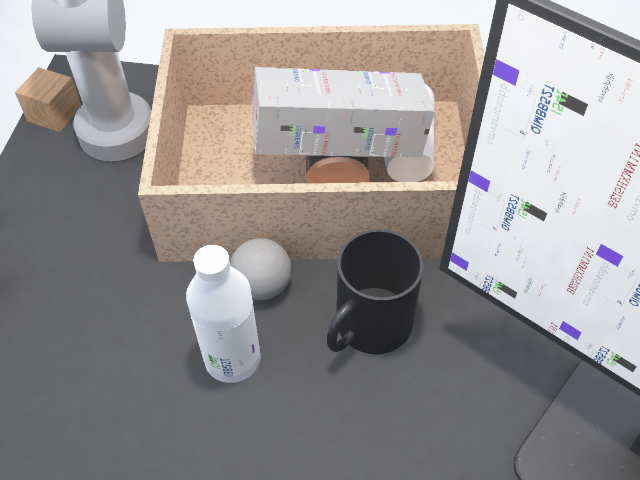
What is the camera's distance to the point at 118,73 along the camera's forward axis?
2.941 ft

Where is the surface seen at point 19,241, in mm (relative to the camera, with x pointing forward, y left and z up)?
(894, 350, -2)

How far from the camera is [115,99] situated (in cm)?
91.3

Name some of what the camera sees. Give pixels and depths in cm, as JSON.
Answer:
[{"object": "mug", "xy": [376, 276], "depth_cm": 82.9}, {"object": "box", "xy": [340, 113], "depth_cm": 79.6}]

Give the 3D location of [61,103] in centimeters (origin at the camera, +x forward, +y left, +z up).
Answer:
(98.1, 33.0, 17.4)

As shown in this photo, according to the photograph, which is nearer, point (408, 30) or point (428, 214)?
point (428, 214)

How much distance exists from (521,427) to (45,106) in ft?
2.228

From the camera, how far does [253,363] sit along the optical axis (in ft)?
2.557

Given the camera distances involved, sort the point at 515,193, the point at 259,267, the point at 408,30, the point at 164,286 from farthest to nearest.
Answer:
1. the point at 408,30
2. the point at 164,286
3. the point at 259,267
4. the point at 515,193

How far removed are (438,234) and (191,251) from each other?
0.902ft

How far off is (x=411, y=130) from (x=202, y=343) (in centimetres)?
31.5

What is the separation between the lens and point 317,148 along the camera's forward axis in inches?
32.53

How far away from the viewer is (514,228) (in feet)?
2.017

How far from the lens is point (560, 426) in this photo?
0.746 meters

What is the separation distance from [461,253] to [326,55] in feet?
1.243

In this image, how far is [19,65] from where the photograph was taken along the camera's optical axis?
2211 mm

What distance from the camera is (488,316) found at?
0.830 m

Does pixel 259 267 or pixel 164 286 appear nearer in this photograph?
pixel 259 267
